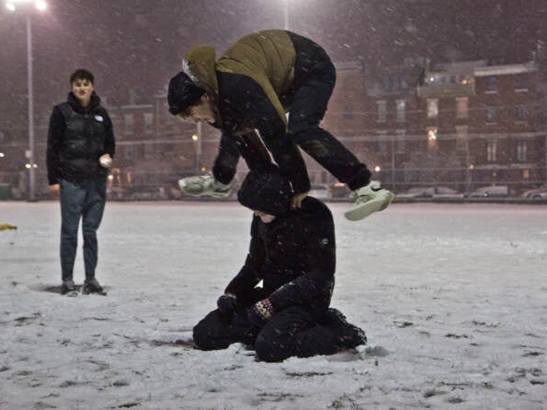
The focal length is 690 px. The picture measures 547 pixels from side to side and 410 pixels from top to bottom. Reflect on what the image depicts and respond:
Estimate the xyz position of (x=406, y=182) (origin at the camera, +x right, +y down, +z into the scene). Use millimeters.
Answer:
(7924, -1334, 41164)

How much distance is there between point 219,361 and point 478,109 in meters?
55.1

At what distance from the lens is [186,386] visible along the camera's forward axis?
10.5ft

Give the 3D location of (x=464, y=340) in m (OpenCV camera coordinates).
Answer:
(1.19, 0.85, 4.30)

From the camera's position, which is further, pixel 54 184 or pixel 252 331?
pixel 54 184

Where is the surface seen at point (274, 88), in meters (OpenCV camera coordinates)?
(0.01, -0.65, 3.85)

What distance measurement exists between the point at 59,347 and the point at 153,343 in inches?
21.9

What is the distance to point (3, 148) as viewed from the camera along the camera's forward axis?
71.4 metres

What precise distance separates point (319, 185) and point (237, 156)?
40974mm

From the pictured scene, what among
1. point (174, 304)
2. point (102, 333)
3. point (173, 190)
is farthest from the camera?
point (173, 190)

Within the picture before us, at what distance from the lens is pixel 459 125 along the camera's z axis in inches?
2208

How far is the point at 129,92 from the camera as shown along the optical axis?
68289 millimetres

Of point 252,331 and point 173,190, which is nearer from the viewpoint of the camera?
point 252,331

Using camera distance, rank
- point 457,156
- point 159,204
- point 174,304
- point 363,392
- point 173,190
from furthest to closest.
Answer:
point 457,156 → point 173,190 → point 159,204 → point 174,304 → point 363,392

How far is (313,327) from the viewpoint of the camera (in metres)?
3.97

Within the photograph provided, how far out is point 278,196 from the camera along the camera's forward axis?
3.83 metres

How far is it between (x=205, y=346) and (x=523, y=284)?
4103mm

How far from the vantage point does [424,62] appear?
194 ft

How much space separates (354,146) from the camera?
2305 inches

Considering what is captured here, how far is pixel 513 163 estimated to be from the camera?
177 feet

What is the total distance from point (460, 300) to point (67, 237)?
3.68 metres

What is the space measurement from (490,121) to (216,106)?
180 ft

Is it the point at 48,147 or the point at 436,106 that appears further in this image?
the point at 436,106
